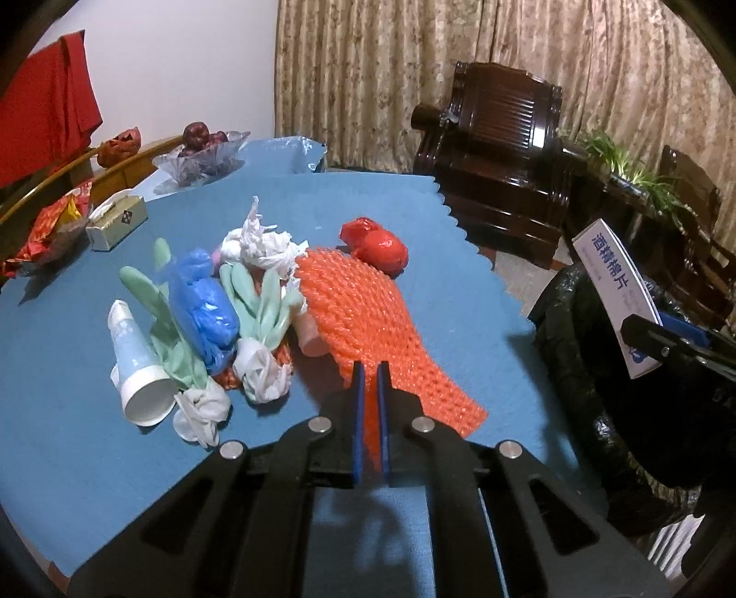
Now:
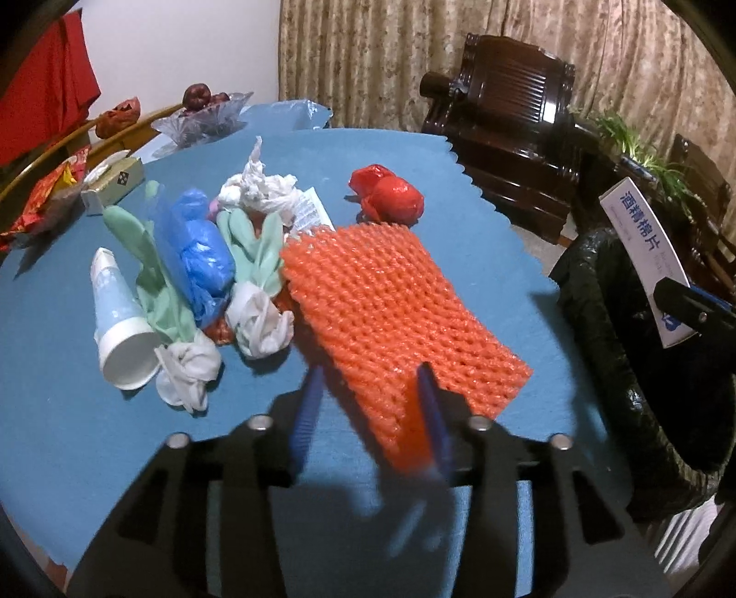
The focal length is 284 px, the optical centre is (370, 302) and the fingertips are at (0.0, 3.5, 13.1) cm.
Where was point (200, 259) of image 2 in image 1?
[209, 318]
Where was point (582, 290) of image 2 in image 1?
[557, 329]
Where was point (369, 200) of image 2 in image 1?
[357, 253]
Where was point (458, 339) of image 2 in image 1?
[425, 381]
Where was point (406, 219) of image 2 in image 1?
[391, 271]
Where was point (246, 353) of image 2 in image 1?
[252, 398]
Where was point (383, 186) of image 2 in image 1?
[370, 241]
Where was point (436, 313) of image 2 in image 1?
[408, 359]
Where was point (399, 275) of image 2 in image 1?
[380, 326]
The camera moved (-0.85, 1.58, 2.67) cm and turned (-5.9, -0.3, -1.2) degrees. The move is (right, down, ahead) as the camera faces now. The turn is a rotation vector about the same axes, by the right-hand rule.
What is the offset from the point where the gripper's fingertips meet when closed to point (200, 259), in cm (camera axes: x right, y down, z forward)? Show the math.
In image 1: (209, 318)
Lens distortion: too large to triangulate
Estimated depth: about 14.3 cm
Right of the camera: about -9.9 cm
Down from the camera: about -2.5 cm
Offset = (right, down, depth) - fingertips = (-9.9, -2.5, 14.3) - (0.0, 3.5, 13.1) = (-9.9, -6.0, 1.2) cm
Between the fingers? no
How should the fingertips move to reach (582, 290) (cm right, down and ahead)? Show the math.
In image 1: (557, 329)
Lens distortion: too large to triangulate
Estimated depth: about 18.0 cm
Right of the camera: about 17.0 cm
Down from the camera: about -1.0 cm
Offset = (right, down, depth) - fingertips = (17.0, -1.0, 18.0) - (0.0, 3.5, 13.1) = (17.0, -4.5, 4.9) cm
Between the fingers? no
